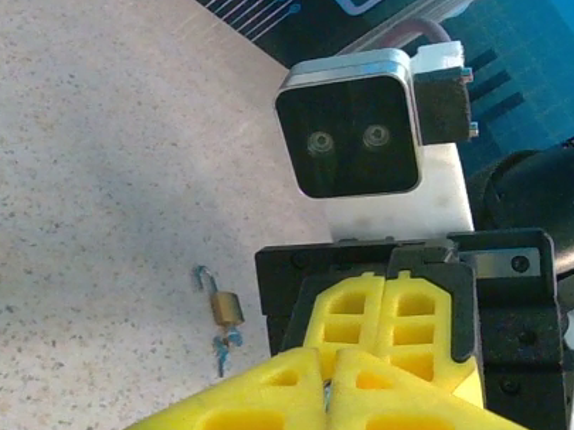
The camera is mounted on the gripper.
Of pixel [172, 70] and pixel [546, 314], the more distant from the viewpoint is pixel [172, 70].
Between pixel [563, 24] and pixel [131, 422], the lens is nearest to pixel [131, 422].
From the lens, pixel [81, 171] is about 38.6 cm away.
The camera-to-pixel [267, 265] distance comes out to 19.8 cm.
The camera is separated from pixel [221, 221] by 50.8 cm.
